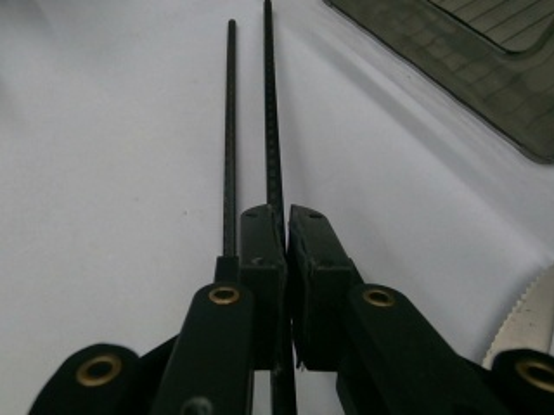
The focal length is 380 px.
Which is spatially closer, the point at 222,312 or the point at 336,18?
the point at 222,312

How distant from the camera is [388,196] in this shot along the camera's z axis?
0.155m

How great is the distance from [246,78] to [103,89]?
72 millimetres

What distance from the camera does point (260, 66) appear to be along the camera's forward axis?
0.189m

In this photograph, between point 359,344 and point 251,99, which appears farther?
point 251,99

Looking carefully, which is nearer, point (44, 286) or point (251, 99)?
point (44, 286)

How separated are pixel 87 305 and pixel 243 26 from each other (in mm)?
161

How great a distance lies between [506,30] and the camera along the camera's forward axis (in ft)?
0.479

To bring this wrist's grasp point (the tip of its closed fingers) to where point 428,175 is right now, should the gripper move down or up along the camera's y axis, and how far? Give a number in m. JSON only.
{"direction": "up", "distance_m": 0.020}

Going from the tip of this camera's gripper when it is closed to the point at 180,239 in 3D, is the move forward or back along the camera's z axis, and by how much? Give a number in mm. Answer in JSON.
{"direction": "forward", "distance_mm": 31}

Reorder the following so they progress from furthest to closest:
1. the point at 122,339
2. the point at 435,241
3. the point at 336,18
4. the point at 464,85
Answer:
the point at 336,18, the point at 464,85, the point at 435,241, the point at 122,339

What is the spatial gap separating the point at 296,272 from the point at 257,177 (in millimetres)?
82

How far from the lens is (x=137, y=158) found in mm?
161

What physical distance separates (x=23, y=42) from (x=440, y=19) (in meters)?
0.213

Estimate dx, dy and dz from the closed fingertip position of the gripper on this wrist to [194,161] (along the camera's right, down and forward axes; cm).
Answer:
(-3.4, -2.6, 4.8)

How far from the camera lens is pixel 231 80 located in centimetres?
18.3

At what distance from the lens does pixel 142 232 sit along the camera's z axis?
0.144 m

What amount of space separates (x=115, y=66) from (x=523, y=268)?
0.202 meters

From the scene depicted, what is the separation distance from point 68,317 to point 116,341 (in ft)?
0.069

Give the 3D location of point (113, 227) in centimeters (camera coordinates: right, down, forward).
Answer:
(-6.5, 0.8, 14.5)

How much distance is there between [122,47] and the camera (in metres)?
0.195

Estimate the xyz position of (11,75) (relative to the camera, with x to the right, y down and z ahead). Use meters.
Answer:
(-0.140, -0.070, 0.185)

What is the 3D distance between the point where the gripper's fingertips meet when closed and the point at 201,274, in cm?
4.0

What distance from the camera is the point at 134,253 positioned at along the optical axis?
0.140 meters

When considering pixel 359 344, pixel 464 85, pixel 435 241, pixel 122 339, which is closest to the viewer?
pixel 359 344

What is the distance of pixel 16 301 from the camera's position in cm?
12.9

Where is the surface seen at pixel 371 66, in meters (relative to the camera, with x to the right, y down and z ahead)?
(0.046, -0.070, 0.190)
